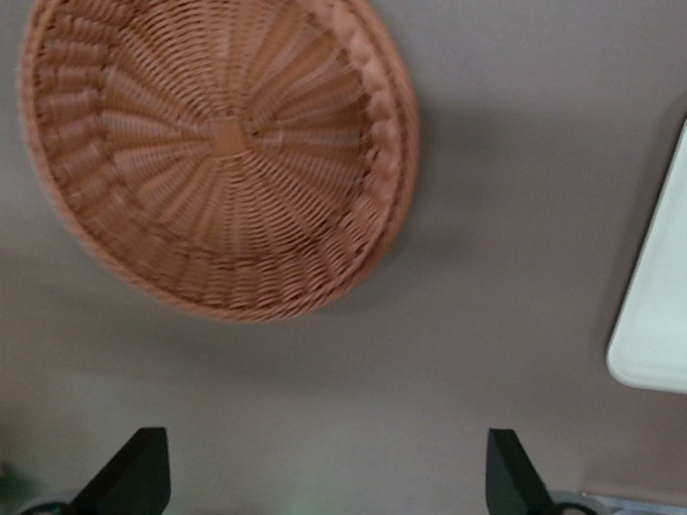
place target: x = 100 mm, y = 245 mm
Distance, the spot seen at (214, 130) to the point at (217, 158), in cm? 2.3 centimeters
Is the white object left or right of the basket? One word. Right
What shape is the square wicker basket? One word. Round
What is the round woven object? It is a wicker basket.
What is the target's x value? The target's x value is 100 mm.
How much distance separates the camera from the spot seen at (214, 130), in cm? 43.9 centimeters
